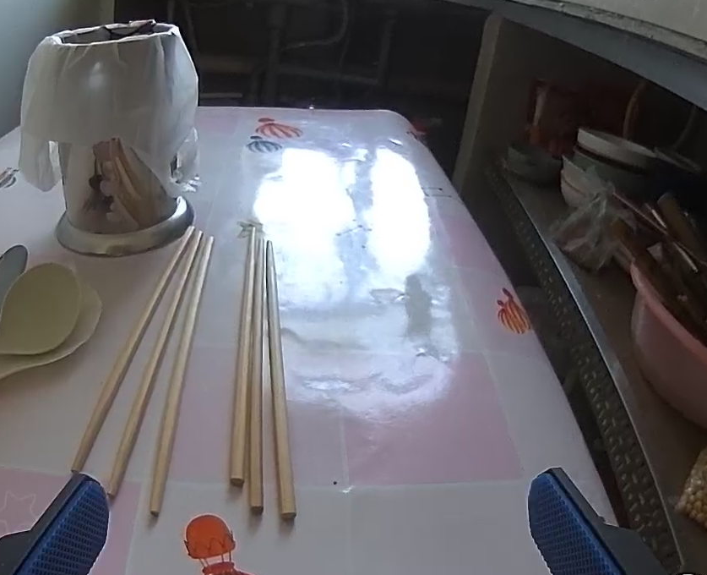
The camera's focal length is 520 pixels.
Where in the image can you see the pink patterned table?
(394, 458)
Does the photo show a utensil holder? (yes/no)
yes
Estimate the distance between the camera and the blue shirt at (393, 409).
This photo doesn't show any blue shirt.
